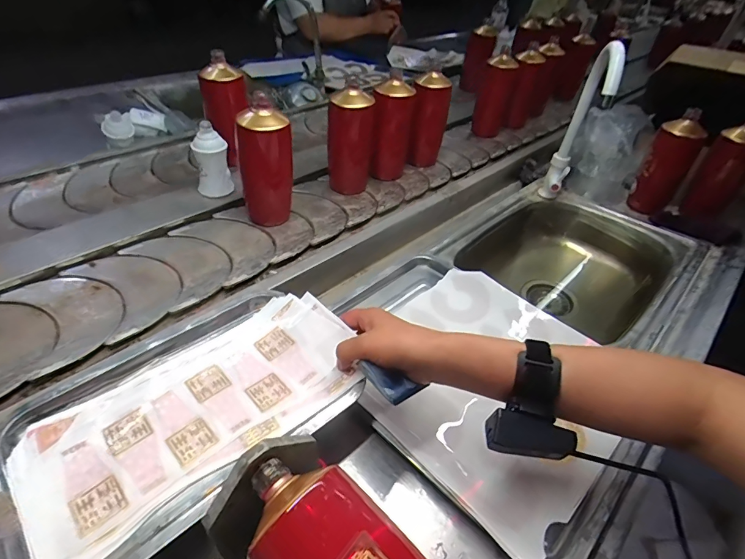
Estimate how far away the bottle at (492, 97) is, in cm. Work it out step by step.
Edges: (508, 47), (481, 137)
Actual span ~ 22.8 cm
Span in the image = sqrt((508 - 481)**2 + (137 - 47)**2) = 94 px
Focal length ~ 420 px
Depth = focal length * actual span / span in the image = 420 * 22.8 / 94 = 101.9 cm
